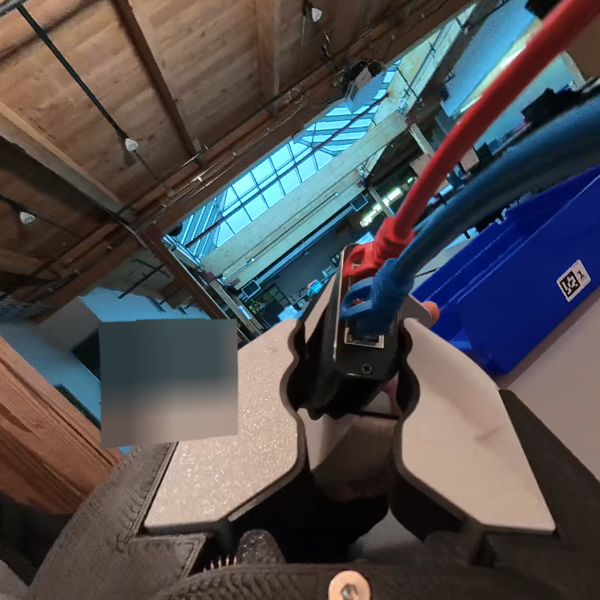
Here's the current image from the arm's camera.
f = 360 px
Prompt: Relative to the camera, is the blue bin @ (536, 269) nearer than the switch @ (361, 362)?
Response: no

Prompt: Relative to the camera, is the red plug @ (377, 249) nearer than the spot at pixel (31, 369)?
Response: yes

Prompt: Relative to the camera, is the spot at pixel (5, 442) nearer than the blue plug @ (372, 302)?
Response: no

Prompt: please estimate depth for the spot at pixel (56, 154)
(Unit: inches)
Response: Depth: 140.9 in.

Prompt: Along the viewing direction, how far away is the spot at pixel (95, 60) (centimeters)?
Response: It's about 347.8 cm away.

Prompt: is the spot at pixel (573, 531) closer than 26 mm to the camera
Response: no

